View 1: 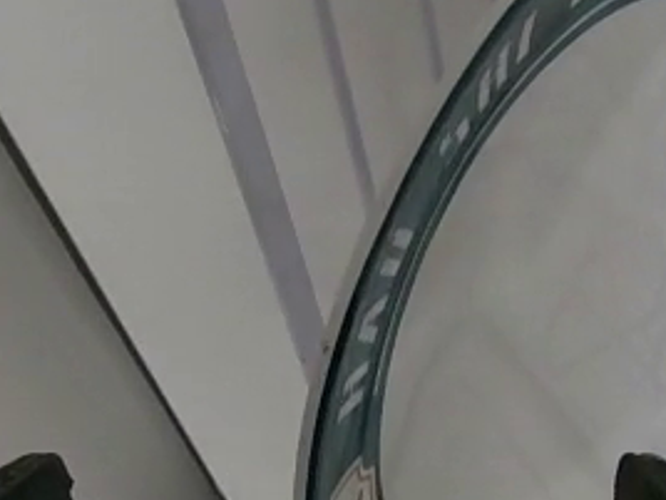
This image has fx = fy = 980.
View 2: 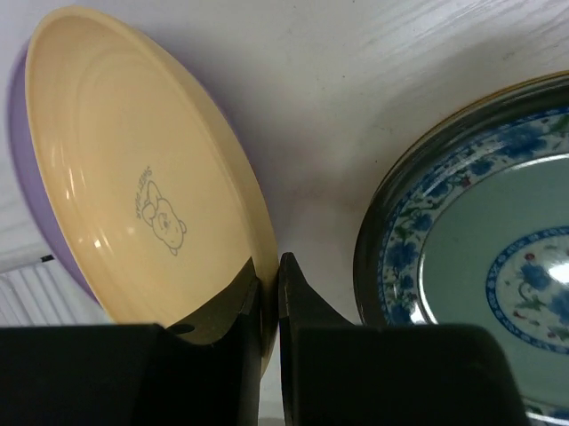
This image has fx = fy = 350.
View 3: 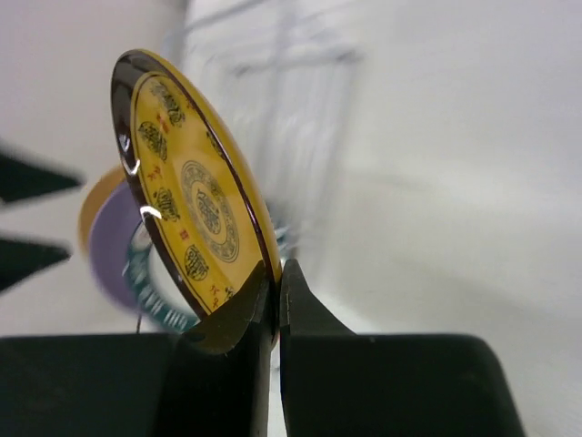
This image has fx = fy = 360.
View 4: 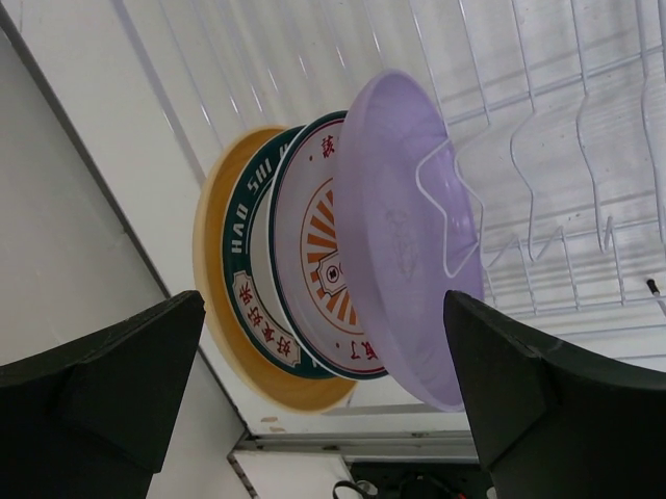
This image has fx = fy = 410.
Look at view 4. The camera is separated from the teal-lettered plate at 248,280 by 25 cm.
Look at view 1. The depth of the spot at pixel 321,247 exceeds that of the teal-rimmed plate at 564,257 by 18 cm.
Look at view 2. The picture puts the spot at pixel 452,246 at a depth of 14 cm.
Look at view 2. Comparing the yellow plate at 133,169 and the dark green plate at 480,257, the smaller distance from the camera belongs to the dark green plate.
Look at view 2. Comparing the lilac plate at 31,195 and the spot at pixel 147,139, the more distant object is the lilac plate at 31,195.
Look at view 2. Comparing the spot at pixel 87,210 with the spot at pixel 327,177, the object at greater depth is the spot at pixel 87,210.
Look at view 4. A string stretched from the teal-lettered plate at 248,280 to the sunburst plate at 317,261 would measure 4 cm.
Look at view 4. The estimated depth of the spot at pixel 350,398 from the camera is 49 cm.
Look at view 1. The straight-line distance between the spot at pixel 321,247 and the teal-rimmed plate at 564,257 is 18 cm.
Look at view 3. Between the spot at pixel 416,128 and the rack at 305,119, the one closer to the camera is the spot at pixel 416,128.
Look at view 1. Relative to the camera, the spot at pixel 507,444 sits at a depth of 20 cm.
